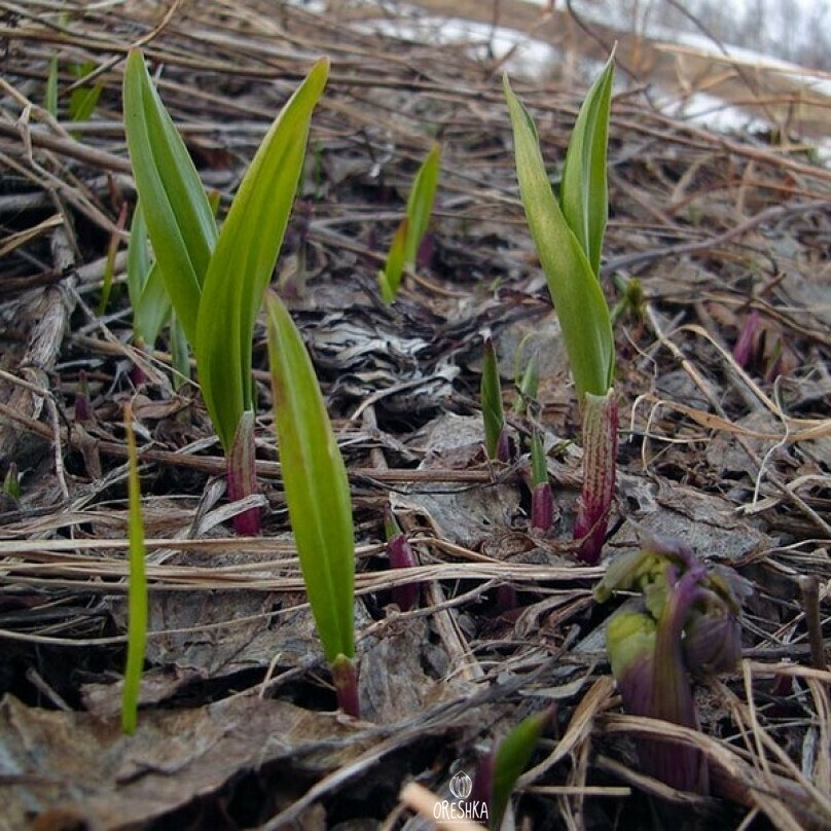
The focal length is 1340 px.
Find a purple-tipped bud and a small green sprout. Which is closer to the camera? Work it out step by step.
Purple-tipped bud: pixel (673, 644), depth ≈ 26.1 cm
Small green sprout: pixel (578, 286), depth ≈ 29.9 cm
Comparison: 26.1 < 29.9
Closer to the camera: purple-tipped bud
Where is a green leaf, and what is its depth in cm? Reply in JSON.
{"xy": [249, 258], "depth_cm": 29.7}
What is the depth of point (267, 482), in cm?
34.4
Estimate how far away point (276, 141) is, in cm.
28.3
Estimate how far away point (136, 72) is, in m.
0.31
